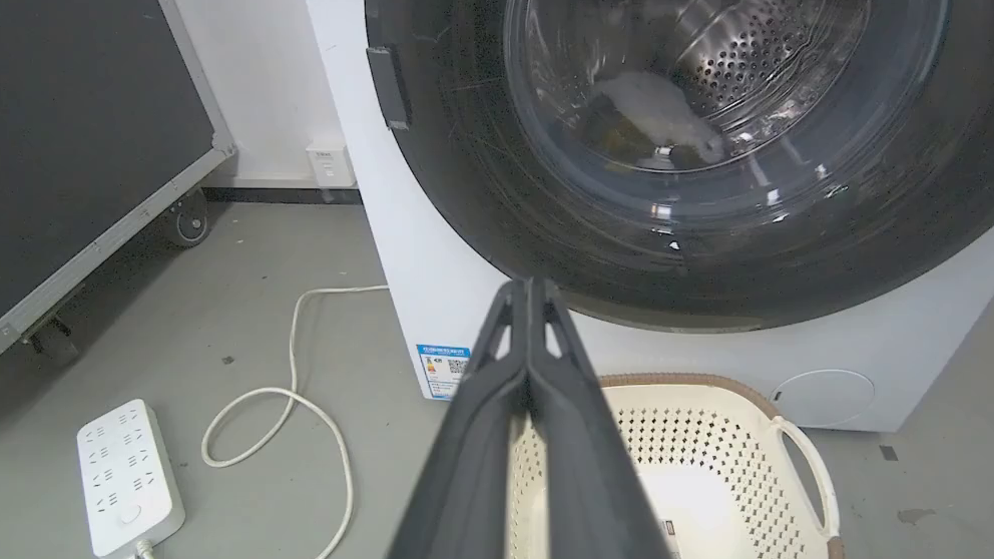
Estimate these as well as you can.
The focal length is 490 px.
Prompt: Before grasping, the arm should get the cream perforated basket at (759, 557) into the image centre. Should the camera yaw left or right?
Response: right

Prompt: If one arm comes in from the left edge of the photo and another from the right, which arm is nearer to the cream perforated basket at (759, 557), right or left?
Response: right

